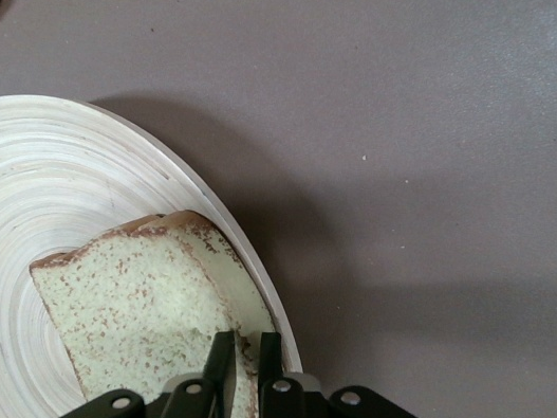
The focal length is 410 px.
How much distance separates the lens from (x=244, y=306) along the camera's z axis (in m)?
0.158

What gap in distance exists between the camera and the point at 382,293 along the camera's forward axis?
0.640 ft

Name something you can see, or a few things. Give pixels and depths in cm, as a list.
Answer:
- plate [7, 217]: 23.5 cm
- bread [134, 312]: 16.8 cm

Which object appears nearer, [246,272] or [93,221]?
[246,272]

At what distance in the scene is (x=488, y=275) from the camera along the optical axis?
0.586ft

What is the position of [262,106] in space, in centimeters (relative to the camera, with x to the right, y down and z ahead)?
(-0.8, -5.0, 20.1)

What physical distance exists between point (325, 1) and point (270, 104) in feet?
0.170

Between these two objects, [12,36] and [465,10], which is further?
[12,36]

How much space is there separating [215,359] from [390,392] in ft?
0.350

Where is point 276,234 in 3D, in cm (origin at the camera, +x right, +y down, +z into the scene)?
(-0.1, 1.3, 20.8)

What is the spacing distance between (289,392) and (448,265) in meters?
0.103

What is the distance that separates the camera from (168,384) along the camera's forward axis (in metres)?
0.127

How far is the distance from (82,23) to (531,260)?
0.846 feet

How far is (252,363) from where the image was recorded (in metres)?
0.154

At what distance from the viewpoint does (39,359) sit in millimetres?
255

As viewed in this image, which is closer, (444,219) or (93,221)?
(444,219)

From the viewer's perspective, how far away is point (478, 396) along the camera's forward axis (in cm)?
18.8

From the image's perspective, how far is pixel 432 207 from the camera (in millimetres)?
182
